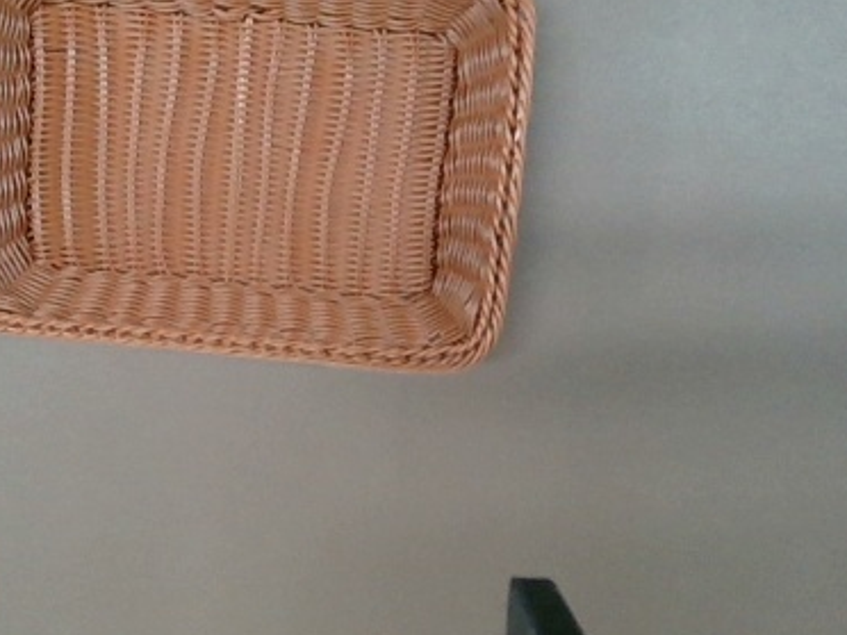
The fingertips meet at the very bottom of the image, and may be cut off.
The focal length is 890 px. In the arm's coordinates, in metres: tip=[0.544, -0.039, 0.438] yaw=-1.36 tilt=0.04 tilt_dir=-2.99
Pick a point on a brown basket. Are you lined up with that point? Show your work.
Brown basket: at (231, 144)
Where the gripper would land: (291, 310)
Offset right in the picture ~ -0.038 m
Offset up in the picture ~ 0.106 m
Picture right, in the arm's axes = (cos(yaw), sin(yaw)) = (cos(-1.36), sin(-1.36)) = (0.209, -0.978)
Picture up, in the arm's axes = (-sin(yaw), cos(yaw)) = (0.978, 0.209)
Move = offset right * picture right + offset up * picture up = -0.038 * (0.209, -0.978) + 0.106 * (0.978, 0.209) = (0.096, 0.059) m
New position = tip + move = (0.544, -0.039) + (0.096, 0.059) = (0.640, 0.020) m
Distance to move = sqrt(0.096**2 + 0.059**2) = 0.113 m
Lined up (within 0.02 m)? 0.113 >= 0.02, so no
